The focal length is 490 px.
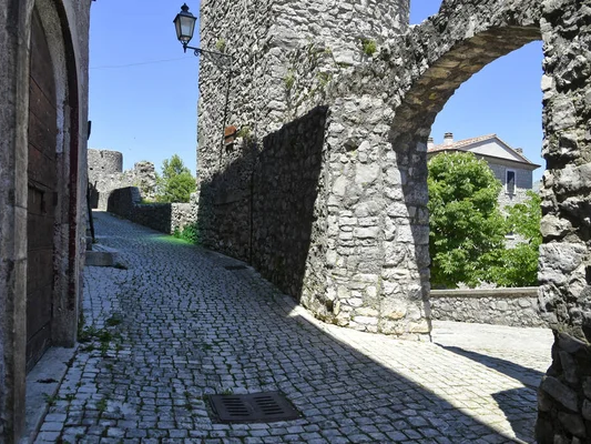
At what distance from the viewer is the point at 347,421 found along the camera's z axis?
3.45 m

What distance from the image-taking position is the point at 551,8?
3.24 m

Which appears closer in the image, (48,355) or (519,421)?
(519,421)

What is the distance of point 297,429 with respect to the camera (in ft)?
11.0

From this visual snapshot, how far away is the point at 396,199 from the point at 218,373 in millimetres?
2994

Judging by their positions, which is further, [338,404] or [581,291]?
[338,404]

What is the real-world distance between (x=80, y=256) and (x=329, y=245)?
287cm

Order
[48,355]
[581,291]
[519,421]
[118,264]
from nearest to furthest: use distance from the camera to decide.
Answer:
1. [581,291]
2. [519,421]
3. [48,355]
4. [118,264]

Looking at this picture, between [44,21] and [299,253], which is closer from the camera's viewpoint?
[44,21]

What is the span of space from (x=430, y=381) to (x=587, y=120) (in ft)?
7.90

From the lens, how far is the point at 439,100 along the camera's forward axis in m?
5.48

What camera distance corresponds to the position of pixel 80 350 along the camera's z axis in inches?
177

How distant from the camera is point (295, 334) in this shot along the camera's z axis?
5.61m

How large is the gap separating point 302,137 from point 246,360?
364 centimetres

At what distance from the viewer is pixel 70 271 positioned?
4.47m

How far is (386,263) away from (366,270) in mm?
251

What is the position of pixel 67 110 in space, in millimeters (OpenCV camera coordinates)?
(-2078, -1014, 4416)

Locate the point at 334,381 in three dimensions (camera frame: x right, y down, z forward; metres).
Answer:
(0.33, 1.37, 4.23)

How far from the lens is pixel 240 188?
32.6 feet

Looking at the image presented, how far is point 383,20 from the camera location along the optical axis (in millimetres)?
9155

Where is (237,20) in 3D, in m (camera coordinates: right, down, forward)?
(-1.21, -4.22, 10.28)

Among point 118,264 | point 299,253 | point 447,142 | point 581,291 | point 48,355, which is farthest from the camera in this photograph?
point 447,142

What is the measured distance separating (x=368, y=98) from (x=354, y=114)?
0.26 metres
